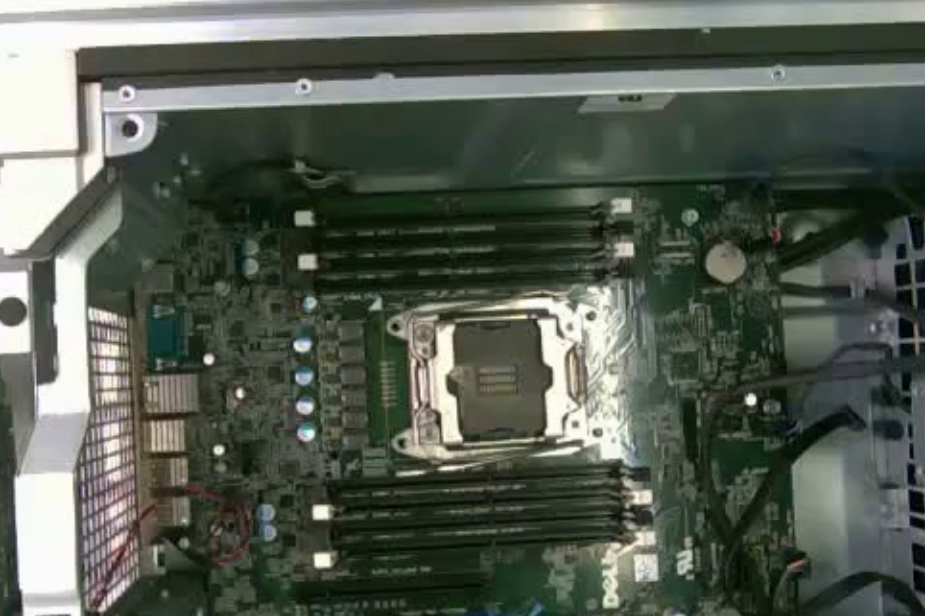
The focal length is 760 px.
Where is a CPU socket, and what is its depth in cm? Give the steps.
Pixel: (498, 369)
Opposite edges: (412, 383), (584, 374)
Apparent size = √((584 - 412)² + (383 - 374)²) = 172 px
Real size ≈ 8.2 cm
Distance = focal length · real size / apparent size = 760 · 8.2 / 172 = 36.2 cm
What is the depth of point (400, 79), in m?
0.216
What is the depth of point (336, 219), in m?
0.358
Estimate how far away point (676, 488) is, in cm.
36.2
